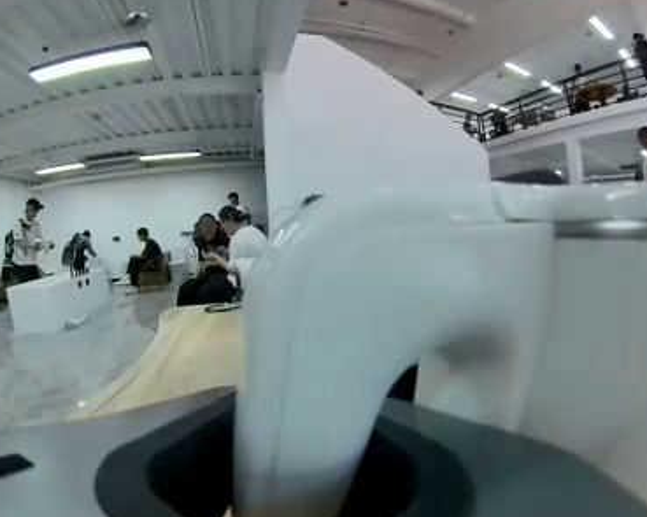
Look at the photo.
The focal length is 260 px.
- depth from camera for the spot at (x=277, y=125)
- I'd estimate 262 centimetres.
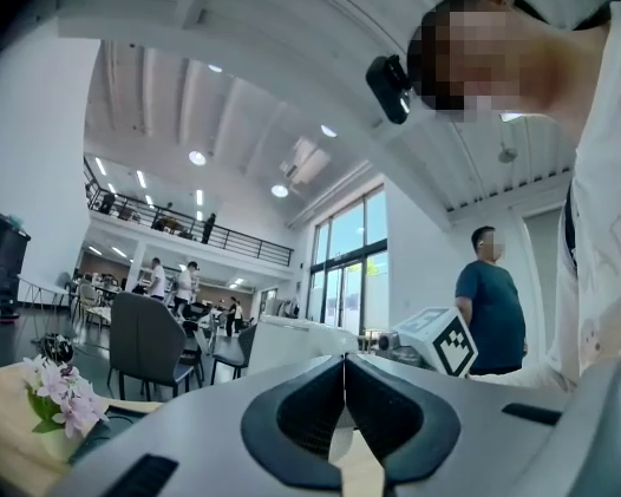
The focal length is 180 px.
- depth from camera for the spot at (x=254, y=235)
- I'd estimate 606 centimetres.
